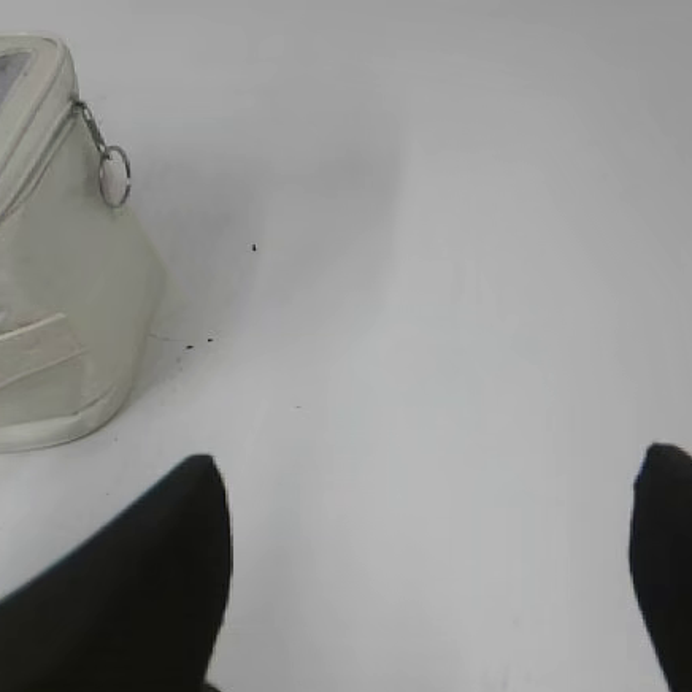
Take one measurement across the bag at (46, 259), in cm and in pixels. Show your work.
True span ~ 19.1 cm
Edges: (46, 37), (46, 446)
Apparent span = 446 - 37 = 409 px
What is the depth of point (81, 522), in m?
0.36
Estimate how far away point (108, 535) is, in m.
0.09
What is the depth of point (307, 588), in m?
0.34
